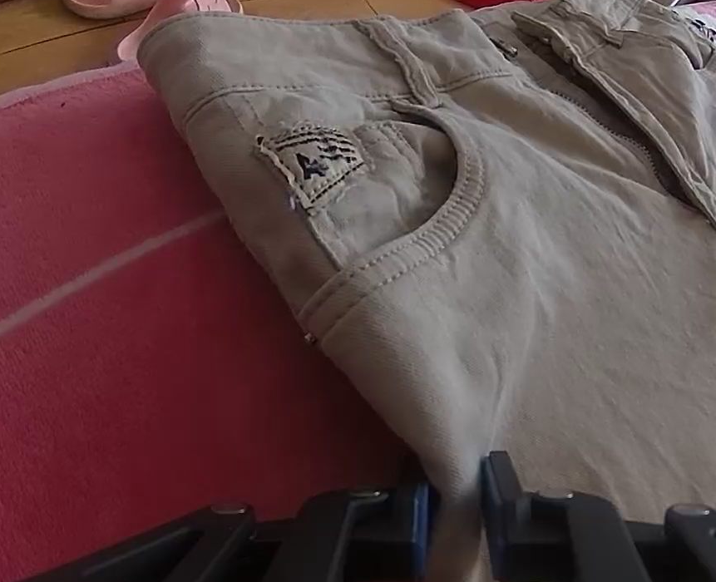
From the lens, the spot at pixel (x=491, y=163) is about 188 mm away.
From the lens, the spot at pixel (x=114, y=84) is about 191 mm away.
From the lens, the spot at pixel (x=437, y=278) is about 149 mm away.
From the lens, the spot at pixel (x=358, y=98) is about 195 mm away.
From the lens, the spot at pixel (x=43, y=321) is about 140 mm away.
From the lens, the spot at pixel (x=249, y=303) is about 161 mm away.
